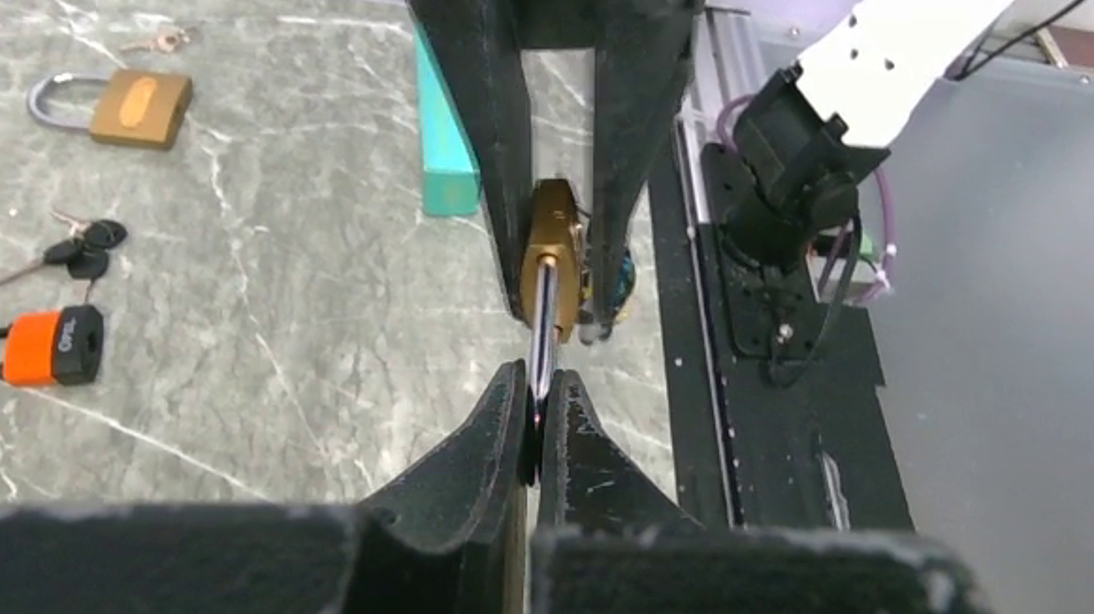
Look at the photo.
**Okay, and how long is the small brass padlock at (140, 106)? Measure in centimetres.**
approx. 11.0 cm

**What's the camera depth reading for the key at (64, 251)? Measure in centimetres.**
approx. 45.9 cm

